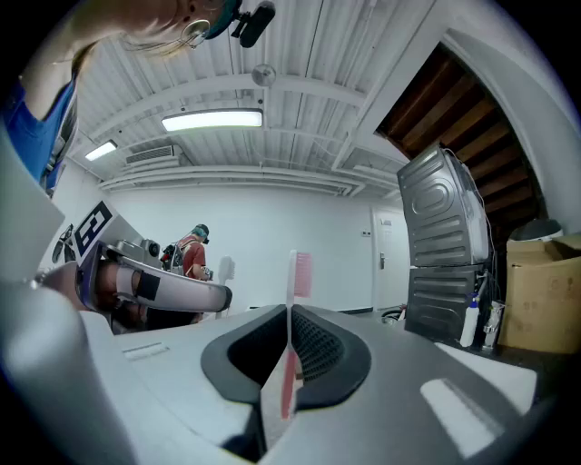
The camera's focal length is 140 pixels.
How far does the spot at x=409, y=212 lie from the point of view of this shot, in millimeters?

876 mm.

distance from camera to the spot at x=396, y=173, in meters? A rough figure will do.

1.83 m.

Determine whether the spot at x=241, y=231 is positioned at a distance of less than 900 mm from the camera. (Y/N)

N.

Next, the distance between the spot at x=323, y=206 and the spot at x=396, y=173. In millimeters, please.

1400 mm.

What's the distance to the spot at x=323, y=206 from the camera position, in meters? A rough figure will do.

2.48 m.

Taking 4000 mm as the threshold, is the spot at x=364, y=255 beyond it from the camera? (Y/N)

N.

